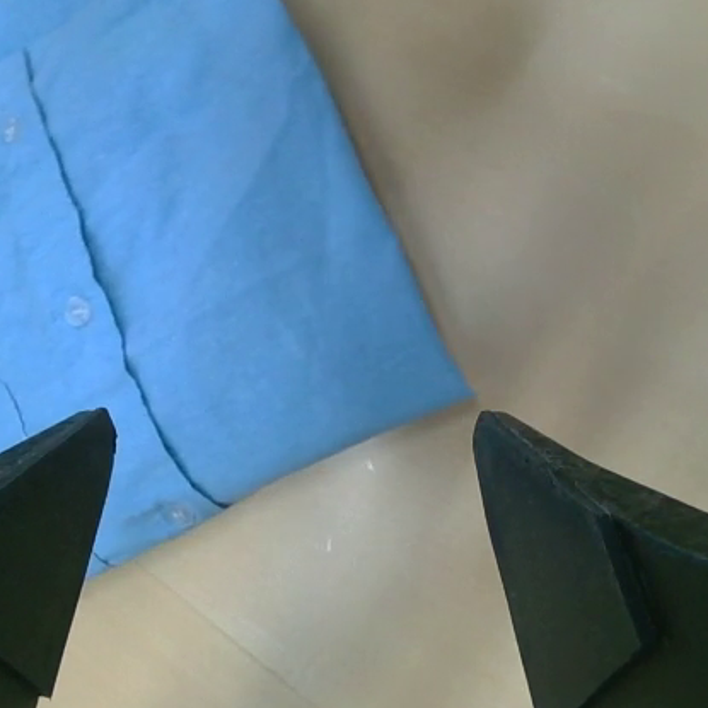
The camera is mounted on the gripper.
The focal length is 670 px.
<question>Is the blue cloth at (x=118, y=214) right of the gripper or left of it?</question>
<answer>Left.</answer>
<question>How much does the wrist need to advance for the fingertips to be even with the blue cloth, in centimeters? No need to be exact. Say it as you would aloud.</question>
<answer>Thirteen centimetres.</answer>
